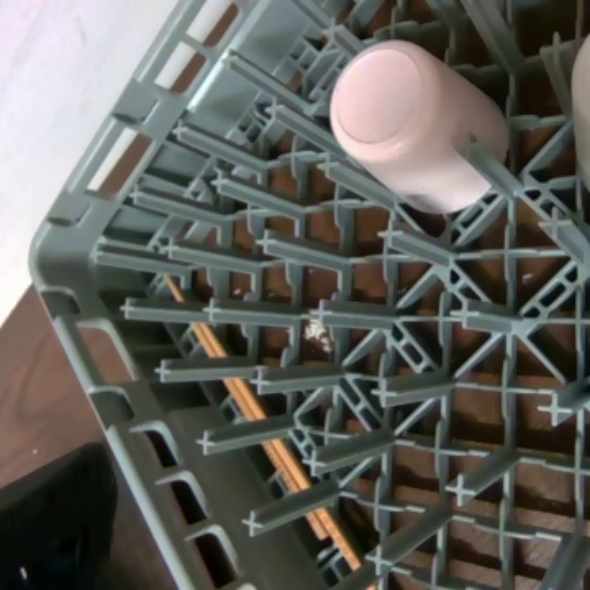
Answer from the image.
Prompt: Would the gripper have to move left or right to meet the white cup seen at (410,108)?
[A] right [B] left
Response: A

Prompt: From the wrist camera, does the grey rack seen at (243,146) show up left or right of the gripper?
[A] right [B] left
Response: B

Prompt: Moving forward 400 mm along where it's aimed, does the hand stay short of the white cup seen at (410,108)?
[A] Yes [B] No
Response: B

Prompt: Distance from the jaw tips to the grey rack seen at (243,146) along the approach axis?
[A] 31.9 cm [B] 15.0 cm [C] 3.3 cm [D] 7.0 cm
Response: A

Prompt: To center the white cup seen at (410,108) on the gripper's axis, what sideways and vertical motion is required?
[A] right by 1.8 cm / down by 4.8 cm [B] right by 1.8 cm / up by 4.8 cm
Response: B

